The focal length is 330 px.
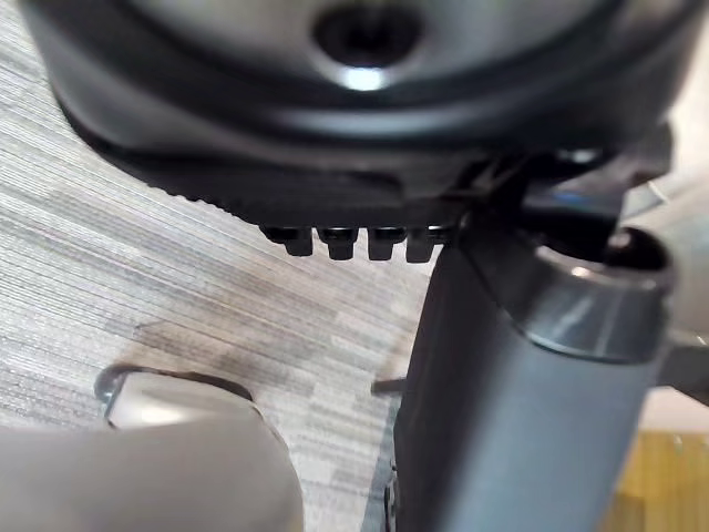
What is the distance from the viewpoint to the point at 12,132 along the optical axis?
0.42 m

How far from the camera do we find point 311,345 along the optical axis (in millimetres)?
528

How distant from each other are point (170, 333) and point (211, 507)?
37.7 centimetres

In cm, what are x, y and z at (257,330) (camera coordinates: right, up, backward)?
(-16.6, -7.3, -49.7)

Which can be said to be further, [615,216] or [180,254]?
[180,254]

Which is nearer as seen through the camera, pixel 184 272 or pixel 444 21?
pixel 444 21

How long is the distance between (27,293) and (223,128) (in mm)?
533

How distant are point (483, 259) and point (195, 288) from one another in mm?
500

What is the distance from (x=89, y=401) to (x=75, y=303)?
0.406ft

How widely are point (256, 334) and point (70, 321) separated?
0.730 feet

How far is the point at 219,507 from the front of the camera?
0.14 m

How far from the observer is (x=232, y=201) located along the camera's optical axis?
62mm

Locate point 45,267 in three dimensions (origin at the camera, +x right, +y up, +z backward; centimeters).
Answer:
(-40.4, 1.8, -41.1)

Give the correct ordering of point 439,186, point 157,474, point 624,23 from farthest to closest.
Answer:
point 157,474, point 439,186, point 624,23

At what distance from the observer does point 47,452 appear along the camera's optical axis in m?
0.13

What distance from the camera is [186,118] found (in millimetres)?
43

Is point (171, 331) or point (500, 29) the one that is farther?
point (171, 331)

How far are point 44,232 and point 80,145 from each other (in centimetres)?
13.1

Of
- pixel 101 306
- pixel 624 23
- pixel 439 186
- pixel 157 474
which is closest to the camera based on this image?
pixel 624 23

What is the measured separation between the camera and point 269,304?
51.4cm

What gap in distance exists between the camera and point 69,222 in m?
0.43

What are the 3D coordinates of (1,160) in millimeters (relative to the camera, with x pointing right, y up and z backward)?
(-472, 157, -413)

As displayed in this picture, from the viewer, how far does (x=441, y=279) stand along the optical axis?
0.202 ft
